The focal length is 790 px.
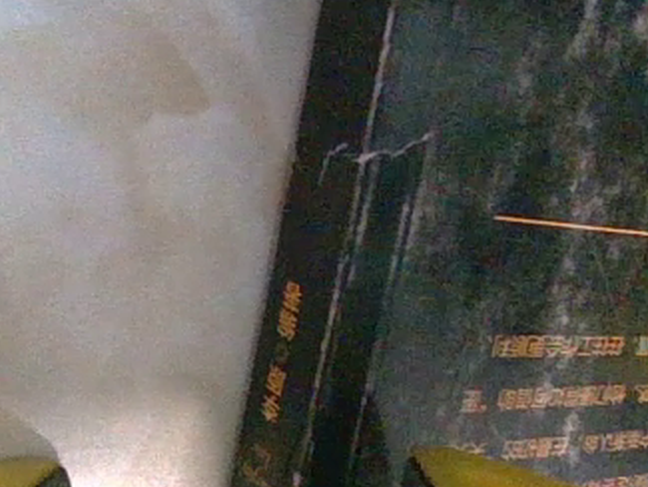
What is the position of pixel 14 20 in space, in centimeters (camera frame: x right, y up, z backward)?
(-2.9, 2.1, -7.0)

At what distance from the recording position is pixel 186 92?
83 mm

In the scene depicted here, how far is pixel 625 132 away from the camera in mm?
107

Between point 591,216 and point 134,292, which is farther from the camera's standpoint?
point 591,216

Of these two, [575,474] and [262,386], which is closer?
[262,386]

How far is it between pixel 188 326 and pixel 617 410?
67mm

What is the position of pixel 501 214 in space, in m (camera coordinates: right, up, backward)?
(0.021, 0.004, -0.097)

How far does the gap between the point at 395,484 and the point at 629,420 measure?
4.3 centimetres

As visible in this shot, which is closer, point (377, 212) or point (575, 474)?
point (377, 212)

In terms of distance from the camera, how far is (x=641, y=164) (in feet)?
0.362

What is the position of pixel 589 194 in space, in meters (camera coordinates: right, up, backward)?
(0.034, 0.006, -0.106)

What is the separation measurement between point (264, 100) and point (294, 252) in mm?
18

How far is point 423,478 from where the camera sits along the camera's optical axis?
0.087 metres

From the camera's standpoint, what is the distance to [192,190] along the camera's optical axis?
8.6cm

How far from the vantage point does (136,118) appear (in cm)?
8.1

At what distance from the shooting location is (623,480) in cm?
12.6

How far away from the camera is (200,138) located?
0.085m

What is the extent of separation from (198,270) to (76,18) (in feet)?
0.103

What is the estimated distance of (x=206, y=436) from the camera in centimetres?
9.5

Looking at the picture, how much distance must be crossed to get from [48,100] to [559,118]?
0.061 m
